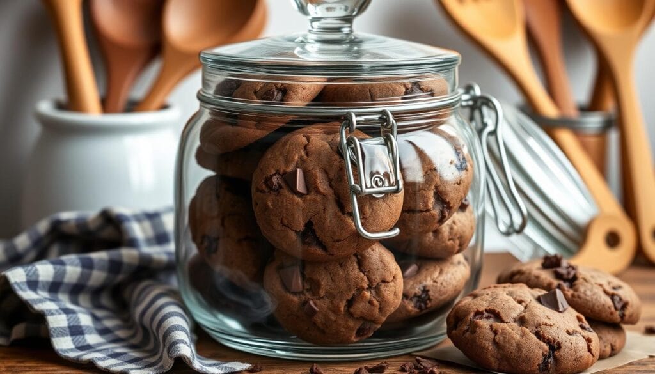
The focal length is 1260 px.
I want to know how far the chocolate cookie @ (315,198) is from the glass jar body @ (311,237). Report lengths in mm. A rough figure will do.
19

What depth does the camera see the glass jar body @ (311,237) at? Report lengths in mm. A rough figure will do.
592

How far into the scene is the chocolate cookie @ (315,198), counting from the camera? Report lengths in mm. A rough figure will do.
588

